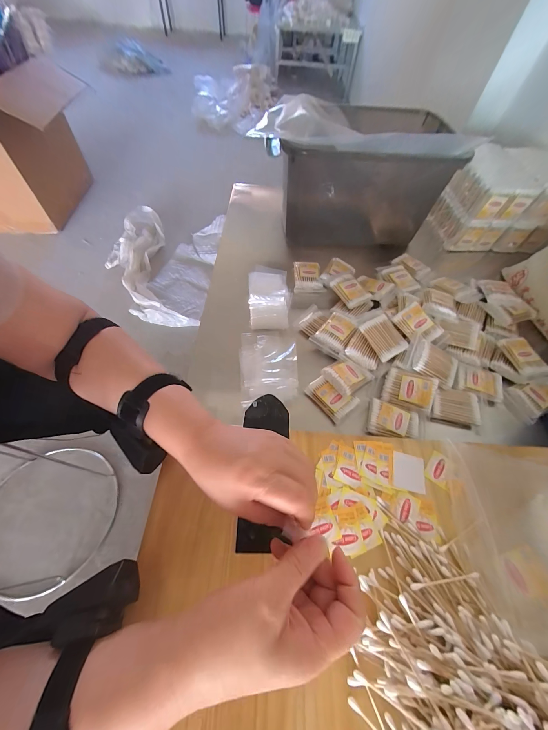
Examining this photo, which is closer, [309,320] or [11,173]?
[309,320]

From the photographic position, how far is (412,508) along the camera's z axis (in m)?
0.30

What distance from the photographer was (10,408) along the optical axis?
1.163 ft

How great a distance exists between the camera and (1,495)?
28.10 inches

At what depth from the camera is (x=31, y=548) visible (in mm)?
647

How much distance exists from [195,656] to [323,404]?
0.30m

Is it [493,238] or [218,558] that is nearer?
[218,558]

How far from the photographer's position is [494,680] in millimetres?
211

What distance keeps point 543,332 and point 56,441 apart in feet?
3.86

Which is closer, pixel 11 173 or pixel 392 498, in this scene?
pixel 392 498

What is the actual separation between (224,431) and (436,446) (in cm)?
27.9

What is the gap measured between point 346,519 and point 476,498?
0.16 meters

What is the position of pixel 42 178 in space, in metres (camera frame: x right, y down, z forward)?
(-1.001, -0.805, 1.131)

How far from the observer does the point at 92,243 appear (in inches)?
51.19

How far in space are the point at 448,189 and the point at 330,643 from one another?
2.828 feet

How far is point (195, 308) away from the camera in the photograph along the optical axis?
1089 mm

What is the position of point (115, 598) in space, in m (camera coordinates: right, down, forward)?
(-0.125, 0.184, 0.205)

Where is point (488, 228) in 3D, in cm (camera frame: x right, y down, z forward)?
(48.4, -30.8, 59.7)

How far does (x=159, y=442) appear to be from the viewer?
0.26 metres

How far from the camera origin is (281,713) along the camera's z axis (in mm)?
217

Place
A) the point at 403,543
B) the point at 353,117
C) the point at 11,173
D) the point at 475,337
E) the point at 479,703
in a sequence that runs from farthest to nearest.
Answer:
the point at 11,173, the point at 353,117, the point at 475,337, the point at 403,543, the point at 479,703

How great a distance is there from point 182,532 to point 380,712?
223 millimetres

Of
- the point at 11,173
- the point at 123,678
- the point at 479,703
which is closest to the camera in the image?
the point at 123,678
